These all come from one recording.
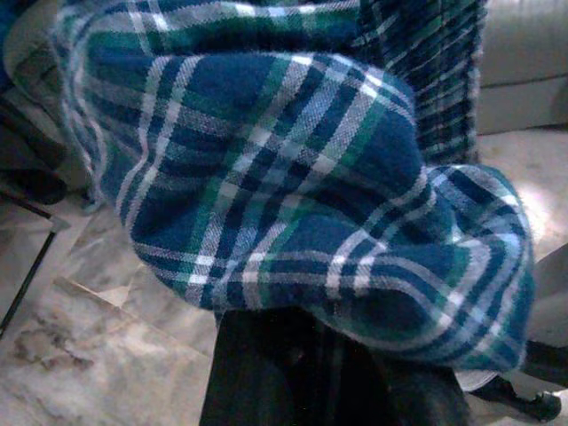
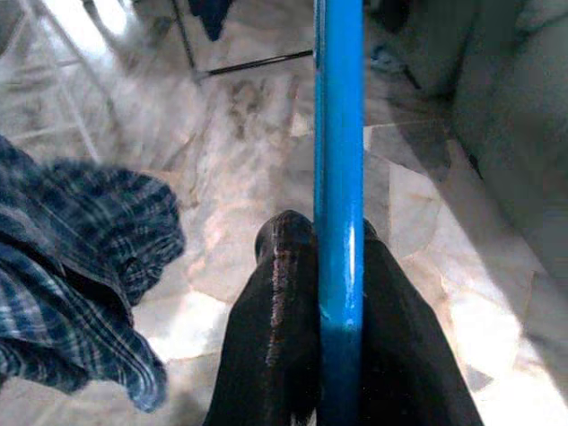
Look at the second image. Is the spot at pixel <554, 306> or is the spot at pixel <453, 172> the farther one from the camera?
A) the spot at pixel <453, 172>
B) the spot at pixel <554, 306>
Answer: A) the spot at pixel <453, 172>
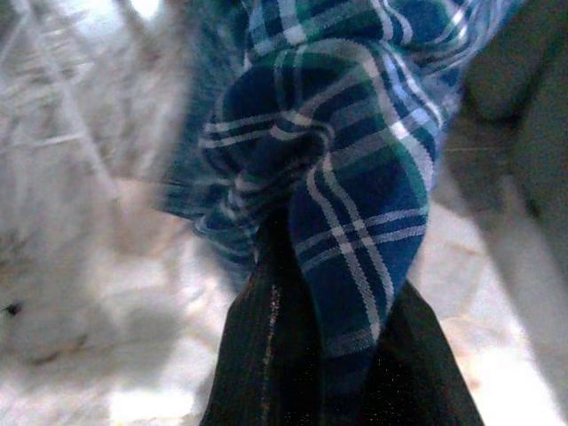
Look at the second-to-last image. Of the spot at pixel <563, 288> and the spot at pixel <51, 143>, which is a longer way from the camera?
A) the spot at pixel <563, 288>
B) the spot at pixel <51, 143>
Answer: B) the spot at pixel <51, 143>
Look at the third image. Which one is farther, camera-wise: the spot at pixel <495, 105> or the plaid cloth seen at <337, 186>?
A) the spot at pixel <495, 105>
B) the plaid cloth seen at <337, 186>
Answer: A) the spot at pixel <495, 105>
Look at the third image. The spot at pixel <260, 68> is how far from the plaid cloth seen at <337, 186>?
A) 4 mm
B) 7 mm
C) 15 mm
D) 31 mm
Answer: D) 31 mm
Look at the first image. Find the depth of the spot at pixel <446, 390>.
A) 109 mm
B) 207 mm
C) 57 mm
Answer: C) 57 mm
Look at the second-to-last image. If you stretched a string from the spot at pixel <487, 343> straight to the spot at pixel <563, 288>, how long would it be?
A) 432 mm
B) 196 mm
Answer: B) 196 mm
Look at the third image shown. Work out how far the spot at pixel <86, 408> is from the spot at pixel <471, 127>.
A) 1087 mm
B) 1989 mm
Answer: A) 1087 mm
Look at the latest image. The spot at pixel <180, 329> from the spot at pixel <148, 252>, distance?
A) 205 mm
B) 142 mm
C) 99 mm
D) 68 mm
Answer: A) 205 mm
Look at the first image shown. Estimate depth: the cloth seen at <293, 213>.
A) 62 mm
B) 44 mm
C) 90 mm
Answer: A) 62 mm
